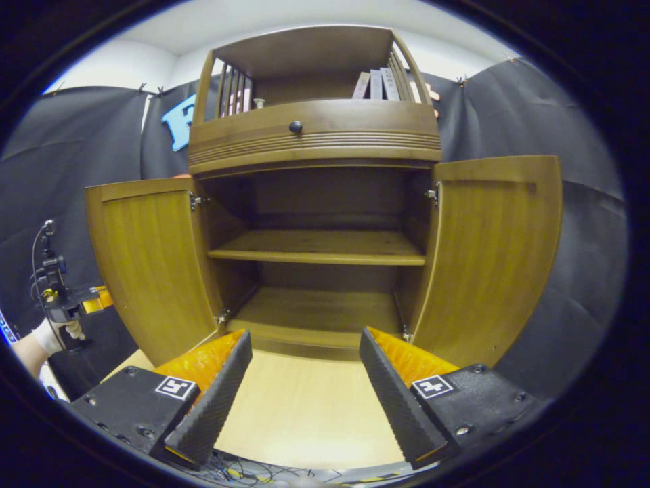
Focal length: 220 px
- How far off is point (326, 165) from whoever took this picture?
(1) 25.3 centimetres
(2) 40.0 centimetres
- 2
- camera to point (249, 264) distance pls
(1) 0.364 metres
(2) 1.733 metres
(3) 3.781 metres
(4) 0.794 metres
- 4
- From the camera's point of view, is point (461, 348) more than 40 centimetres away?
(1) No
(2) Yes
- 1
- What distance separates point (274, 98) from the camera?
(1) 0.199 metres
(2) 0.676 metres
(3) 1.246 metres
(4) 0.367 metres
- 2
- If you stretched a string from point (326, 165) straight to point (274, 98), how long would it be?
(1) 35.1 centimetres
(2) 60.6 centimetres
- 2
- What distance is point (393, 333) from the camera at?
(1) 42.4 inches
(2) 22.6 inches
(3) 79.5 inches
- 2
